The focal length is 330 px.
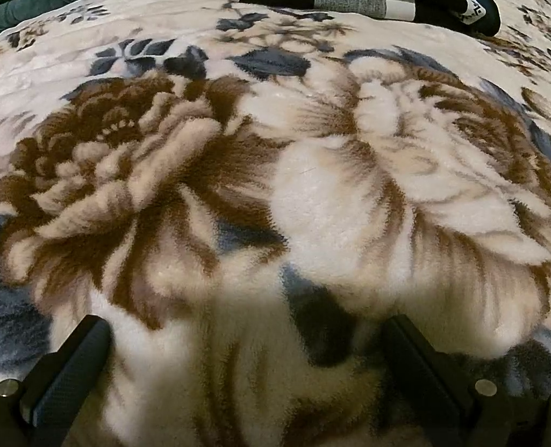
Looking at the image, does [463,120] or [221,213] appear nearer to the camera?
[221,213]

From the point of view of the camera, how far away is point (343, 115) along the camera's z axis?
0.149m

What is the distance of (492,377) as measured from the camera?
0.265 feet

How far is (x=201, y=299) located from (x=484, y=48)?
13.41 inches

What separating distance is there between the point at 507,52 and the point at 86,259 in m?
0.405

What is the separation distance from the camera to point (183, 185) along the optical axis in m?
0.121

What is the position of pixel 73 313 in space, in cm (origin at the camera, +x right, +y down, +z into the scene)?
(-6.6, 3.0, 9.0)

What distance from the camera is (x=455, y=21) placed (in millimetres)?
261

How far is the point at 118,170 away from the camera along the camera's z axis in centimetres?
12.6

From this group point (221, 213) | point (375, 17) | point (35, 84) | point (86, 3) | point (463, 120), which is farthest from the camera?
point (86, 3)

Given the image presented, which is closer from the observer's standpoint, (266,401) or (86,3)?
(266,401)

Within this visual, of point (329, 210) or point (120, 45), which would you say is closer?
point (329, 210)

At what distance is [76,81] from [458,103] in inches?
9.69

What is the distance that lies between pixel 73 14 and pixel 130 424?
17.92 inches

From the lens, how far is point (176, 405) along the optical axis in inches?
3.09

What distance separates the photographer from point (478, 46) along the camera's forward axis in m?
0.244

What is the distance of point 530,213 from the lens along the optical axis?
0.114 meters

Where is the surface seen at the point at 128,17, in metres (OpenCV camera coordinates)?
(-0.146, -0.211, 0.260)

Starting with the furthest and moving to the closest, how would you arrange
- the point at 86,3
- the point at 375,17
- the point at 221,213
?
the point at 86,3 > the point at 375,17 > the point at 221,213

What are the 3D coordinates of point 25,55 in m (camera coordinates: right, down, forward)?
(-0.253, -0.175, 0.229)

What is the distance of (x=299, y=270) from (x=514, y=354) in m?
0.083

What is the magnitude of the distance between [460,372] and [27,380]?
4.49 inches

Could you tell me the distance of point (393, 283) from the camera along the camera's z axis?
98 millimetres
